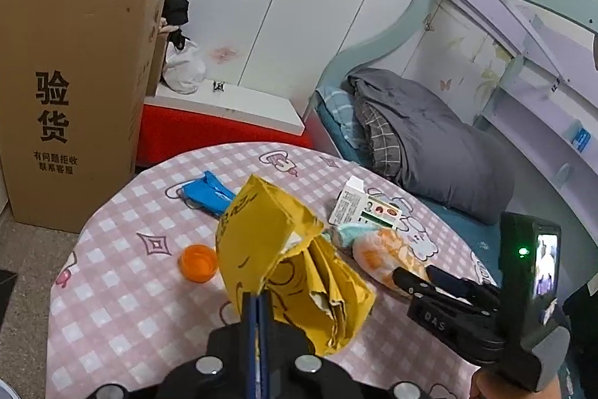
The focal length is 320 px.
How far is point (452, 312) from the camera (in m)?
0.193
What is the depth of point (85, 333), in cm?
18.0
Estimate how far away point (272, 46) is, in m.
1.305
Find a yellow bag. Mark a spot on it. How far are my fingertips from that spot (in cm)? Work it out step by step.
Where the fingertips would meet: pixel (252, 304), depth ≈ 13.1 cm
Yellow bag: pixel (269, 240), depth ≈ 12.9 cm
Ahead = object depth - fingertip depth = 12.9 - 13.1 = -0.2 cm
Right of the fingertips ≈ 0.7 cm
Down from the fingertips ≈ -2.7 cm
Total distance = √(ahead² + right² + down²) = √((-0.2)² + 0.7² + (-2.7)²) = 2.8 cm
